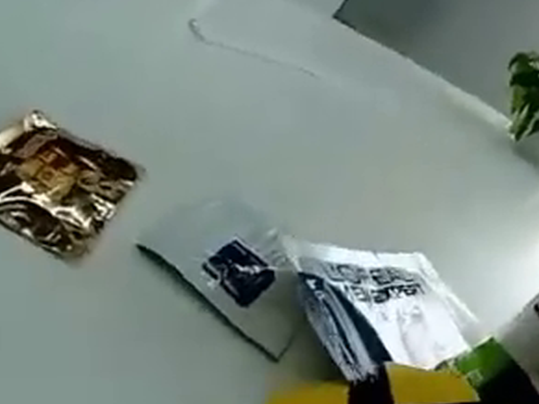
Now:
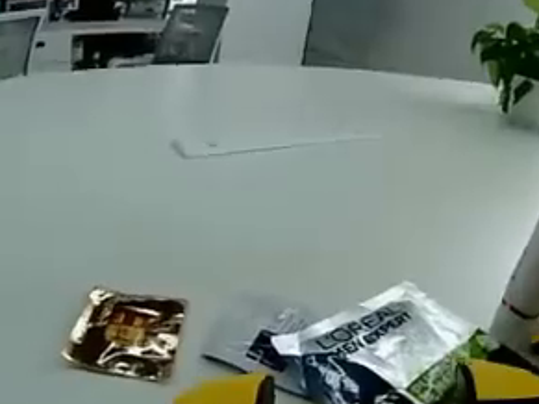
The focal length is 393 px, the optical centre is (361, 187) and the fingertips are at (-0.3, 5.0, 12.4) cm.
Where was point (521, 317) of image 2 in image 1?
out of view
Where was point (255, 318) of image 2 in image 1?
[229, 223]
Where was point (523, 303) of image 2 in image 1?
out of view
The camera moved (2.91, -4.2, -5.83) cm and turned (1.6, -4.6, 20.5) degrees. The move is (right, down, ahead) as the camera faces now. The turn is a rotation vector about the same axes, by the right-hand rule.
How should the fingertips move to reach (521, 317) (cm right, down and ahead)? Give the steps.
Match in image 1: out of view, so can't triangulate
Depth: about 21.5 cm
Right of the camera: about 9.7 cm
Down from the camera: about 7.9 cm
From the fingertips = (right, down, depth) - fingertips = (9.7, 7.9, 21.5) - (-0.3, 5.0, 12.4) = (10.0, 2.9, 9.1) cm
Between the fingers? no
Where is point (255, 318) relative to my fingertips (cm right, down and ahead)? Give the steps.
Match in image 1: (229, 223)
Lens distortion: too large to triangulate
Depth: about 22.0 cm
Right of the camera: about -6.4 cm
Down from the camera: about 7.9 cm
From the fingertips = (right, down, depth) - fingertips = (-6.4, 7.9, 22.0) - (-0.3, 5.0, 12.4) = (-6.1, 2.9, 9.6) cm
Between the fingers? no
